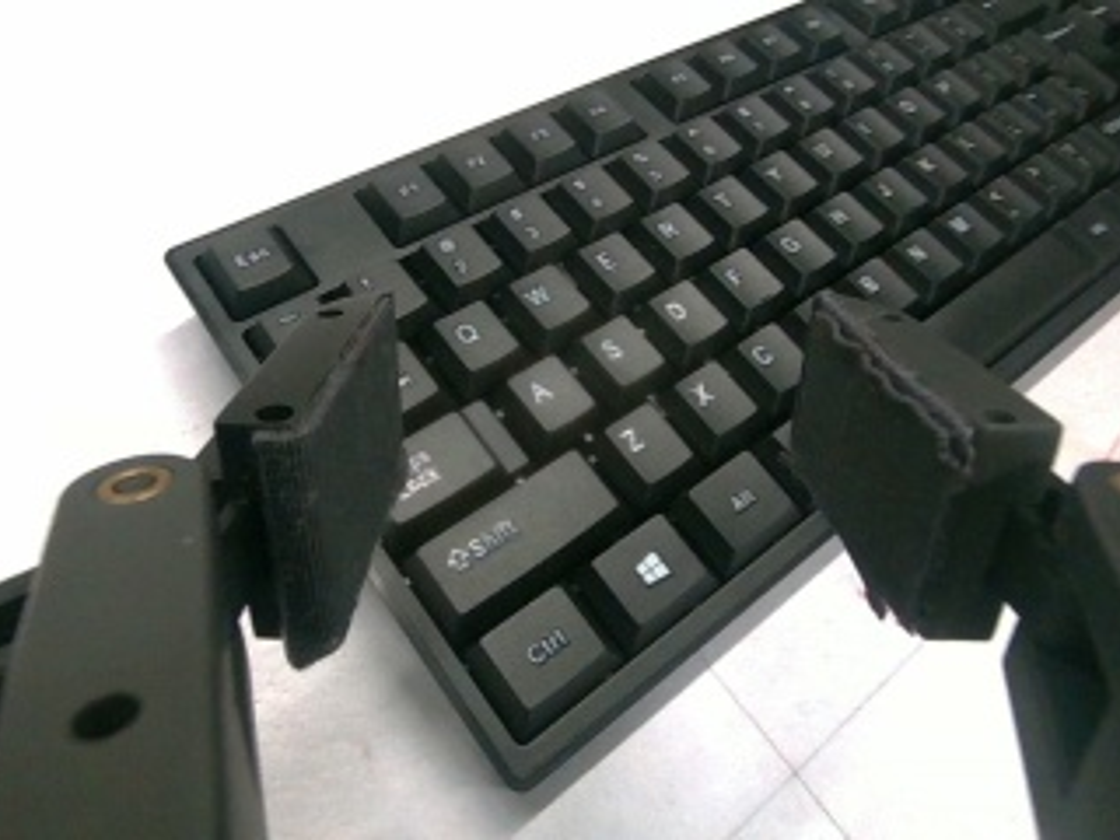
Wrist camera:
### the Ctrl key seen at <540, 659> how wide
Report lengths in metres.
roughly 0.021 meters

